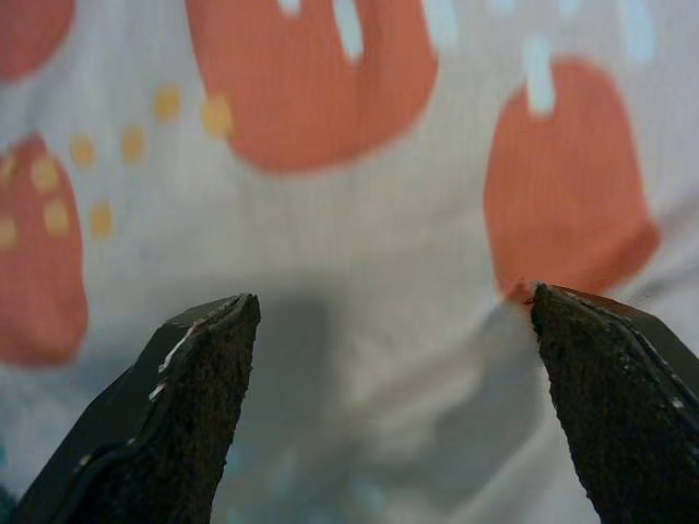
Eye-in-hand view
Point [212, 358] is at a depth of 80 millimeters.
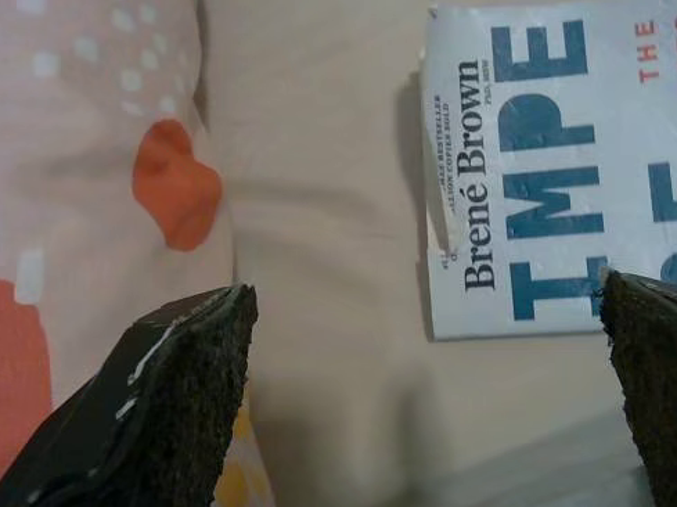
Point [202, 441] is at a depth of 84 millimeters.
